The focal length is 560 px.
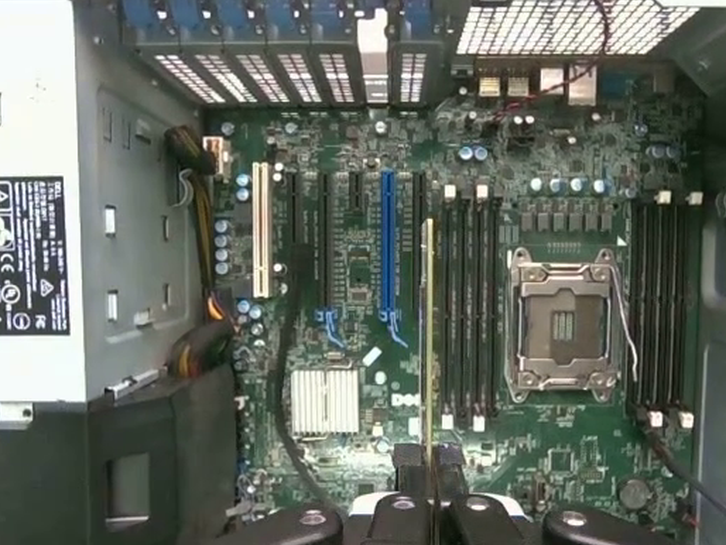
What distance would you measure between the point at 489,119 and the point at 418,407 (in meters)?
0.192

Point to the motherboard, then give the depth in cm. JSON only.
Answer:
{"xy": [350, 270], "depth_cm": 37.0}

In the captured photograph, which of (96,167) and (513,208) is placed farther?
(513,208)

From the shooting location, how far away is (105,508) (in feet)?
0.786

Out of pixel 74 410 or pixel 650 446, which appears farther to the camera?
pixel 650 446

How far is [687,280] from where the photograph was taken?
35.6 centimetres

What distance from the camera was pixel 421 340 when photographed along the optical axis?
0.361 meters

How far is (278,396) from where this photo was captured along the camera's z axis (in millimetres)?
371

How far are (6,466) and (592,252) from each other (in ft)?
1.110

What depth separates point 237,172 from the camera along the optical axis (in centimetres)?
37.2

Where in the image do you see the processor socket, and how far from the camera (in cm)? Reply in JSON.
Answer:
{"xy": [562, 326], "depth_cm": 36.0}

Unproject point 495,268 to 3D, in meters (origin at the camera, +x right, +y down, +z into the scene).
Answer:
(0.087, -0.002, 0.363)

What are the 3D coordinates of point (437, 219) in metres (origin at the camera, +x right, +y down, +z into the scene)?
(0.049, -0.035, 0.364)

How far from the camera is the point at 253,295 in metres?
0.360

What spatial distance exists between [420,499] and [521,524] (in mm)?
21

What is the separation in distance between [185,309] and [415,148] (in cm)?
17.8

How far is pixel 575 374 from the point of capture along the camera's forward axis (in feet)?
1.175

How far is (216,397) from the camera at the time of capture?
0.322 metres

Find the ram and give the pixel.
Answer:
(430,349)

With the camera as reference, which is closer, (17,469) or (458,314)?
(17,469)
